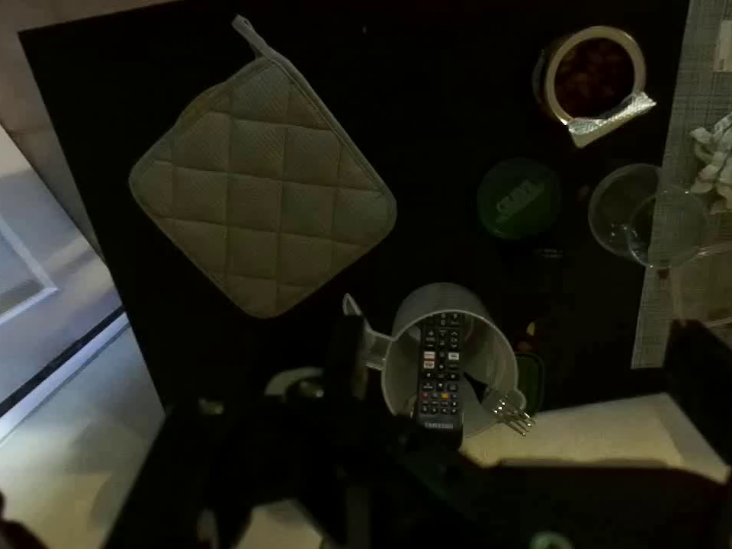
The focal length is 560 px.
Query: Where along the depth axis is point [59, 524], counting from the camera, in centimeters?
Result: 66.3 cm.
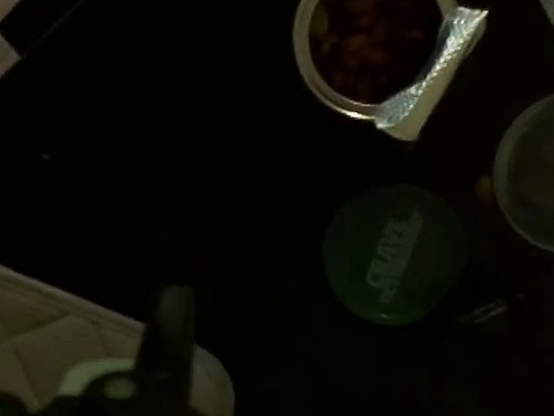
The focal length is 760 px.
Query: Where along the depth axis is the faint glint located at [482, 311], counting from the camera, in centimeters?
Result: 47.1 cm.
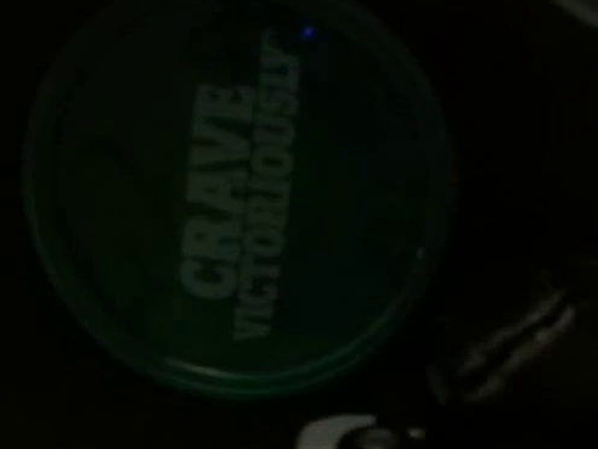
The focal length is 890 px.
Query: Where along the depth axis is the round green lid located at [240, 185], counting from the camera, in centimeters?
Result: 18.5 cm.
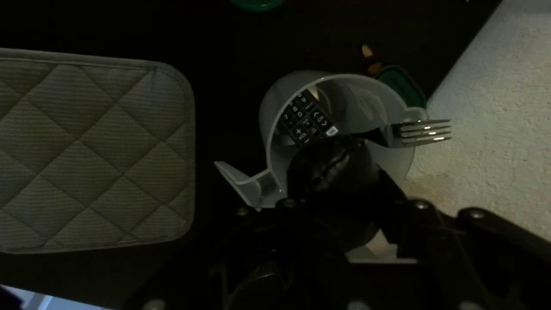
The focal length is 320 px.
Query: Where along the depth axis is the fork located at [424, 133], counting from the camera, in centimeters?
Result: 25.4 cm.
